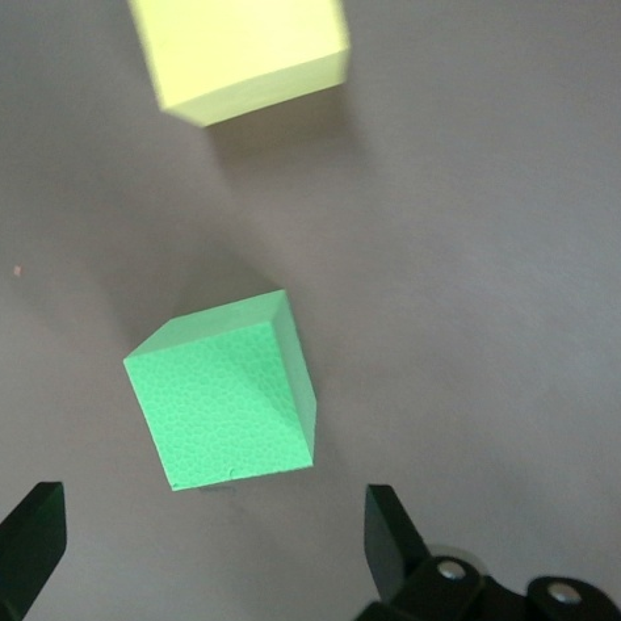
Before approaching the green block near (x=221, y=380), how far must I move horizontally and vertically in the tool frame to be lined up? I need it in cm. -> right by 0.1, then up by 3.8
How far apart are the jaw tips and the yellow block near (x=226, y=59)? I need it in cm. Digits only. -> 14.7
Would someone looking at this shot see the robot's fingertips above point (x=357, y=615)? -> Yes.
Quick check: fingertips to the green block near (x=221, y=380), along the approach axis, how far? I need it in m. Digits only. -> 0.028
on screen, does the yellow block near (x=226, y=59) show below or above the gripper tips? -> Above.
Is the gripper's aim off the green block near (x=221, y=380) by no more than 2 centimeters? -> No.
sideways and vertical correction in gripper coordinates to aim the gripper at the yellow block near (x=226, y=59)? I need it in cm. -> right by 0.4, then up by 14.6
